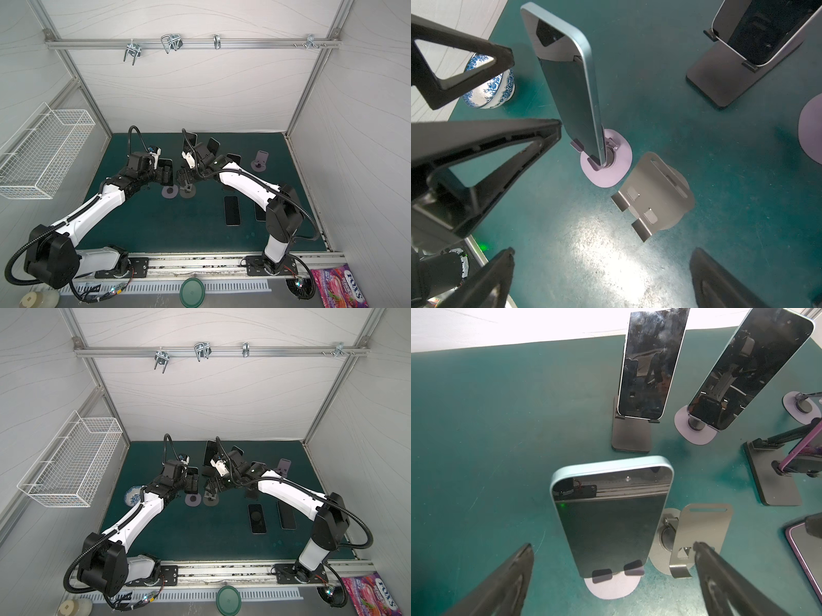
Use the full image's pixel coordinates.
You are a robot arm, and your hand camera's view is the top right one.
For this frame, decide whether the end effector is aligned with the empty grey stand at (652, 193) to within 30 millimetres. Nope
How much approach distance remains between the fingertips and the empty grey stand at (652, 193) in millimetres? 79 millimetres or so.
